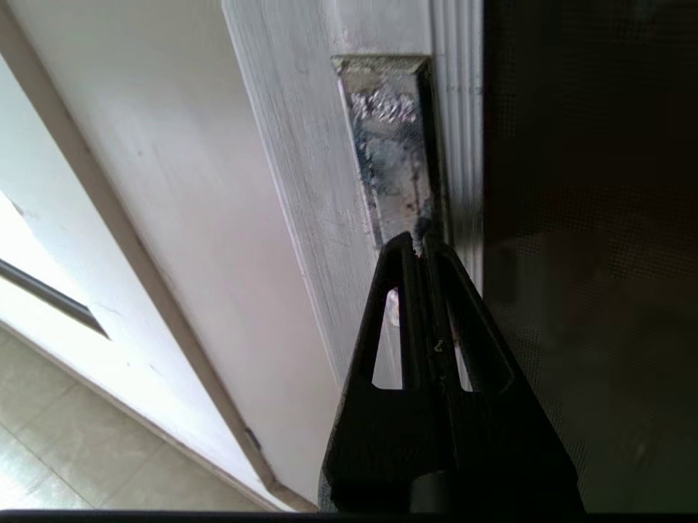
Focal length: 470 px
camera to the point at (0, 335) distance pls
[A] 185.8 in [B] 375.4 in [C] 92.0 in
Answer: [C]
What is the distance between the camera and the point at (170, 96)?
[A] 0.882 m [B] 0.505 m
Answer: [B]
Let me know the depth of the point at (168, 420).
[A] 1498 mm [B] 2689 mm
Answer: [A]
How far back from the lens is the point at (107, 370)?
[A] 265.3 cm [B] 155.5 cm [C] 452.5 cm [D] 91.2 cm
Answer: [B]
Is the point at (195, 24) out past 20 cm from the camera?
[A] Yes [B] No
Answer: [A]
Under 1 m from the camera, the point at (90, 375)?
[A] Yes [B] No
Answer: [B]
